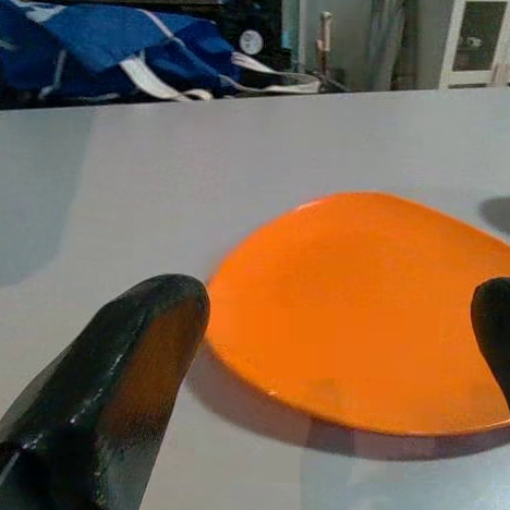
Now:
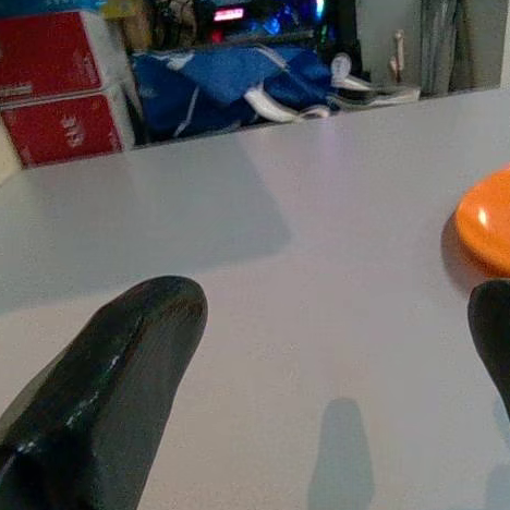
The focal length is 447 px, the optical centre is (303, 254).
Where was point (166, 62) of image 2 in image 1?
[27, 11]
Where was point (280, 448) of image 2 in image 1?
out of view
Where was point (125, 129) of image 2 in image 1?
out of view
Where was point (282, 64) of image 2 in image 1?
[169, 32]
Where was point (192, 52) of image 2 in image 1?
[61, 4]
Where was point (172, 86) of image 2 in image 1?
[34, 41]
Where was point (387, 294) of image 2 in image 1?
hidden
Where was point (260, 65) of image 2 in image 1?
[144, 30]
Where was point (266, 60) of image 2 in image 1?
[151, 25]
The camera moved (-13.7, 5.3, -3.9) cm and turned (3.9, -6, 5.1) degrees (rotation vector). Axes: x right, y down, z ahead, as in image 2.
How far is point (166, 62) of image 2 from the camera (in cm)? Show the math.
Match in image 1: (27, 11)
Lens distortion: small
With the camera's turn undone = (27, 11) rotated by (-3.9, 6, -5.1) degrees = (78, 82)
Shift in x = 78 - 166 = -88 px
Pixels from centre = 78 - 303 = -225 px
Depth = (focal length * move right - pixels from centre * move ahead) / shift = (447 * (-13.7) - (-225) * (-3.9)) / (-88) = (-6123.9 - 877.5) / (-88) = -7001.4 / (-88) = 79.6 cm
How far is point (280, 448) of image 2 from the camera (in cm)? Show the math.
Match in image 1: out of view, so can't triangulate
Depth: about 18.9 cm
